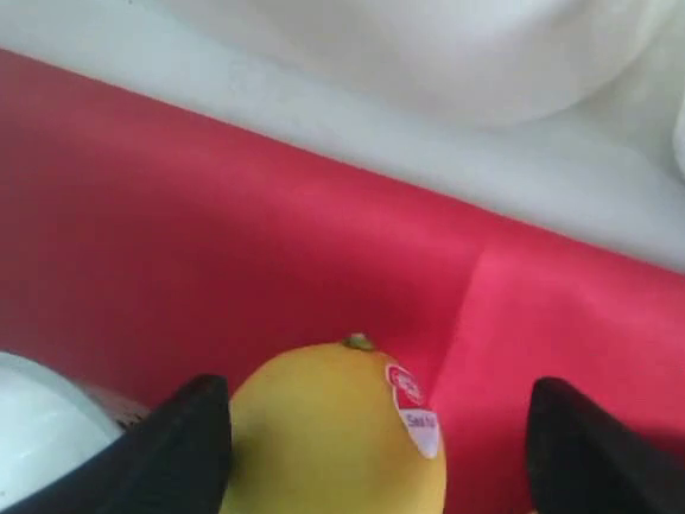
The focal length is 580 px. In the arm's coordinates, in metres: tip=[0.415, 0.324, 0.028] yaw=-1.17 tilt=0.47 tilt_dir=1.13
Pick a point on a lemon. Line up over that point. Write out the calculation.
Lemon: at (338, 476)
Where the gripper would land: (387, 419)
Error right in the image ≈ -0.006 m
Error up in the image ≈ -0.009 m
Image right, in the arm's axes = (cos(yaw), sin(yaw)) = (cos(-1.17), sin(-1.17)) = (0.390, -0.921)
Image up, in the arm's axes = (-sin(yaw), cos(yaw)) = (0.921, 0.390)
Move = error right × image right + error up × image up = -0.006 × (0.390, -0.921) + (-0.009) × (0.921, 0.390) = (-0.011, 0.002) m
Target = tip + move = (0.415, 0.324) + (-0.011, 0.002) = (0.404, 0.326) m
Distance to move = √((-0.011)² + 0.002²) = 0.011 m
Lined up to begin with (within 0.02 m)? 0.011 < 0.02, so yes
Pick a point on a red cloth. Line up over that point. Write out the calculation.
Red cloth: at (178, 245)
Where the gripper would land: (387, 419)
Error right in the image ≈ -0.079 m
Error up in the image ≈ 0.036 m
Image right, in the arm's axes = (cos(yaw), sin(yaw)) = (cos(-1.17), sin(-1.17)) = (0.390, -0.921)
Image up, in the arm's axes = (-sin(yaw), cos(yaw)) = (0.921, 0.390)
Move = error right × image right + error up × image up = -0.079 × (0.390, -0.921) + 0.036 × (0.921, 0.390) = (0.002, 0.087) m
Target = tip + move = (0.415, 0.324) + (0.002, 0.087) = (0.417, 0.411) m
Distance to move = √(0.002² + 0.087²) = 0.087 m
Lined up to begin with (within 0.02 m)? 0.087 ≥ 0.02, so no
